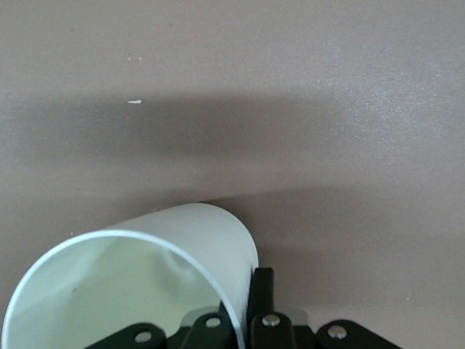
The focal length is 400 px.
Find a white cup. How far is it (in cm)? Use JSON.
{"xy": [162, 266], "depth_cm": 19.2}
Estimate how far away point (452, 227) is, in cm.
18.6
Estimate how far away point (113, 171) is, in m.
0.190
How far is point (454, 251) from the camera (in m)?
0.187
